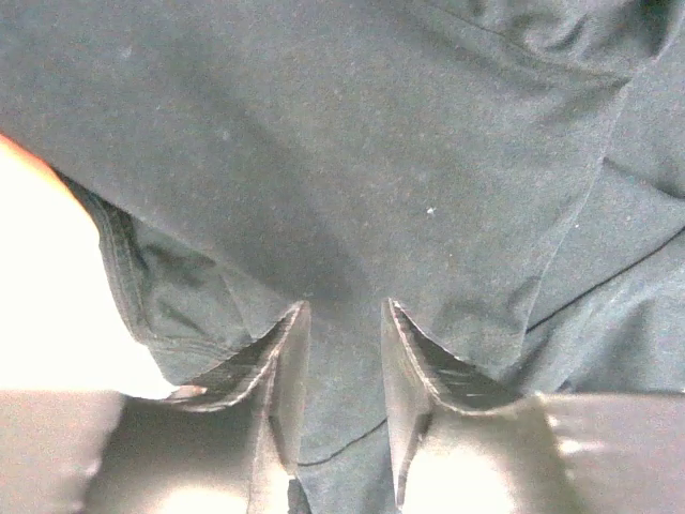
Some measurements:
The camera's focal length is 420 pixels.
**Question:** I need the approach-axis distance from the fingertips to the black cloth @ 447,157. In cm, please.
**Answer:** About 4.1 centimeters, forward only.

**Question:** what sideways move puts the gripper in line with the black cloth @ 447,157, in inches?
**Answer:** That's 1.4 inches right.

